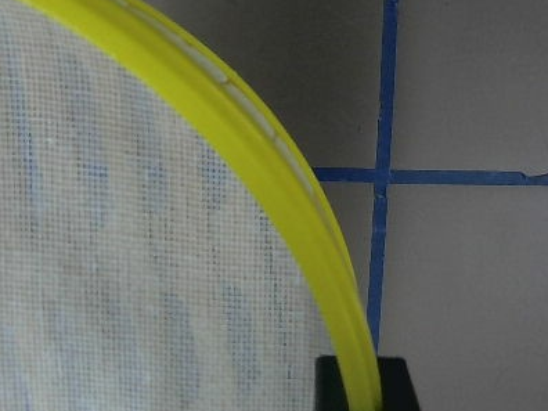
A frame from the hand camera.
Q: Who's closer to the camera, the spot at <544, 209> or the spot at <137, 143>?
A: spot at <137, 143>
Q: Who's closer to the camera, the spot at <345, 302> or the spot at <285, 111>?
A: spot at <345, 302>
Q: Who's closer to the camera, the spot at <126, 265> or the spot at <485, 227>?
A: spot at <126, 265>
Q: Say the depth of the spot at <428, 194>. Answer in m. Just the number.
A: 0.449
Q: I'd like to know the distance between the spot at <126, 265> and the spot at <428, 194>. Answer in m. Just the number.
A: 0.267
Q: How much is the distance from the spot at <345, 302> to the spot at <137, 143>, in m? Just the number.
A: 0.102
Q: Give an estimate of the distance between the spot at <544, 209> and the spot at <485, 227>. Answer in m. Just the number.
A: 0.046
